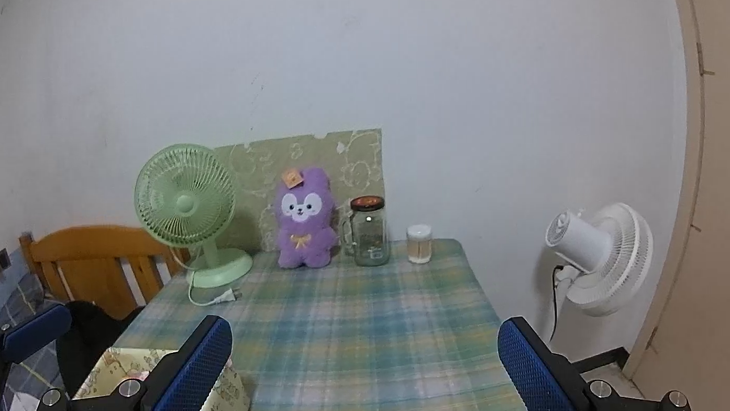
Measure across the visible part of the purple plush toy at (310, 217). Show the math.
True size: about 12.0 cm
Edge pixels: (277, 220), (331, 216)
Size in the image = sqrt((331 - 277)^2 + (220 - 216)^2) = 54 px
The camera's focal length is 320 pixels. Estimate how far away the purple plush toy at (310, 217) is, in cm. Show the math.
Depth = focal length * true size / size in the image = 320 * 12.0 / 54 = 71.1 cm
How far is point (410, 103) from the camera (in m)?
0.690
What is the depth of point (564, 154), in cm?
72.7
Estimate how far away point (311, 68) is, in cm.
65.9
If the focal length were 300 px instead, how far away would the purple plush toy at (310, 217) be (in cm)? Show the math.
Depth = focal length * true size / size in the image = 300 * 12.0 / 54 = 66.7 cm
